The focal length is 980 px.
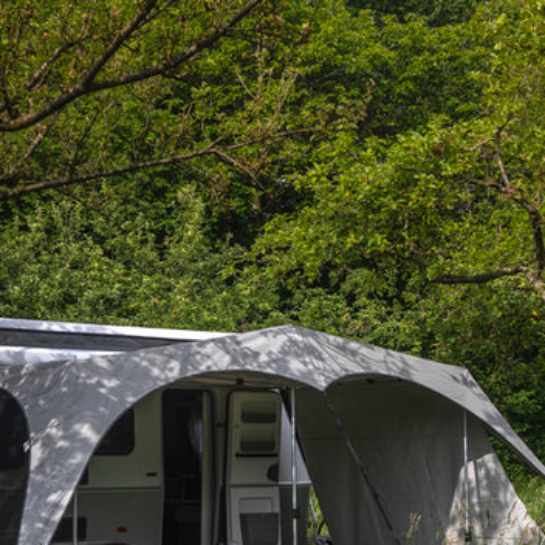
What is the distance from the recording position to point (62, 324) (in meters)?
8.84

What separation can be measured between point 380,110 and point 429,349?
292 inches

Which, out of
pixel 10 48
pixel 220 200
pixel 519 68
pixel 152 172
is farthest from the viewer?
pixel 152 172

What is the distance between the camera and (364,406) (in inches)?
354

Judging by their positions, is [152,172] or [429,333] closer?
[429,333]

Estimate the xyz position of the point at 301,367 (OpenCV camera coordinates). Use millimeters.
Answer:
(200, 667, 6860)

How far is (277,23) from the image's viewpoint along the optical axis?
25.2 feet

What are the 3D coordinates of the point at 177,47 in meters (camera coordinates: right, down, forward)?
(-0.73, -1.72, 7.67)

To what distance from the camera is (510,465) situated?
1417cm

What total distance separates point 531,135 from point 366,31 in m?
12.6

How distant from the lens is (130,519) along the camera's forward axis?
7900 millimetres

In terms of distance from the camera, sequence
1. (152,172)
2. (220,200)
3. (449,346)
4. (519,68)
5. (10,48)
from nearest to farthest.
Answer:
(10,48)
(220,200)
(519,68)
(449,346)
(152,172)

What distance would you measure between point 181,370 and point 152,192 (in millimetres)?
15507

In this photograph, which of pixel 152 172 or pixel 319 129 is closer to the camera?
pixel 319 129

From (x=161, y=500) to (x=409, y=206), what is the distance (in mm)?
3635

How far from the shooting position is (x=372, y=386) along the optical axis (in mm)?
8912

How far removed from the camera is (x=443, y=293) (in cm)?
1309

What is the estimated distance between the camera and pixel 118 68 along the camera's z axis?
7.85 m

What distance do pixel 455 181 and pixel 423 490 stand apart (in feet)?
10.6

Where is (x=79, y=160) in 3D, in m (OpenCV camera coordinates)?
(-1.80, -1.04, 9.18)

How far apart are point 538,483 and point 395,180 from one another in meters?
4.76

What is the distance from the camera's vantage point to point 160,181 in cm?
2043

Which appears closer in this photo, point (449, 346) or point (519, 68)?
point (519, 68)
